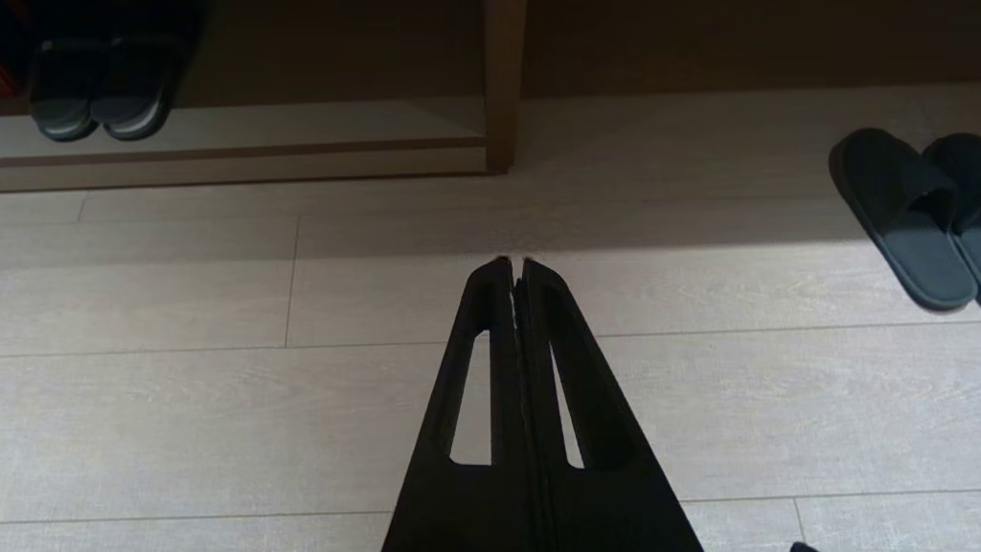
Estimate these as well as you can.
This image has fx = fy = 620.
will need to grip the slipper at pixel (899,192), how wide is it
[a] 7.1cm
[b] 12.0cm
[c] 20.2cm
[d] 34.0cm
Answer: b
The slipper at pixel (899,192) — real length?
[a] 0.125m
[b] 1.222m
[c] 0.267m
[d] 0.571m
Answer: c
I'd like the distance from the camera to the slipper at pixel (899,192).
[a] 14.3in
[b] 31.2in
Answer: b
